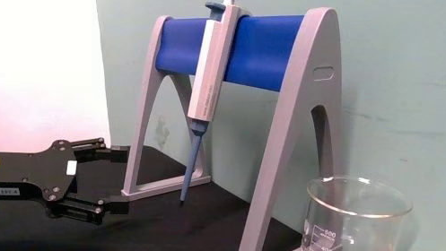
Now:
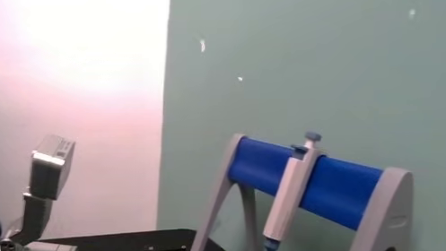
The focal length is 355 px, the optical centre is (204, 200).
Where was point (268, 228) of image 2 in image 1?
[192, 108]
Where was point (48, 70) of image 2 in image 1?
out of view
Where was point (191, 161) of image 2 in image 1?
[133, 71]
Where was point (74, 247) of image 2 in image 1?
out of view
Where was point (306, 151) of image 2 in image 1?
[224, 9]
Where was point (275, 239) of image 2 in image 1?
[201, 120]
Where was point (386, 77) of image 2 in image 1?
out of view
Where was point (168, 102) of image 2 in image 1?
[101, 7]
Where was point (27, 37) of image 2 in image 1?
out of view
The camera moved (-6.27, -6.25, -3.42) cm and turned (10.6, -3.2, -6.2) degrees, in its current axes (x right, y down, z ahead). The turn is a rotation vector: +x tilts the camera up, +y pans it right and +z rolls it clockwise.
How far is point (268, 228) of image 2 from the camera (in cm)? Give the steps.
In image 1: (192, 108)
Lens distortion: small
With the camera's turn undone = (192, 108) rotated by (-10.6, 3.2, 6.2) degrees = (218, 176)
Parallax in y = 176 - 228 = -52 px
Pixels from centre = 176 - 200 = -24 px
Depth = (focal length · move down - pixels from centre · move ahead) / parallax = (355 · (-6.25) - (-24) · (-3.42)) / (-52) = (-2218.75 - 82.08) / (-52) = -2300.83 / (-52) = 44.2 cm
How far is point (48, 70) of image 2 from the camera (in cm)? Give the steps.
In image 1: out of view, so can't triangulate
Depth ≈ 92.9 cm
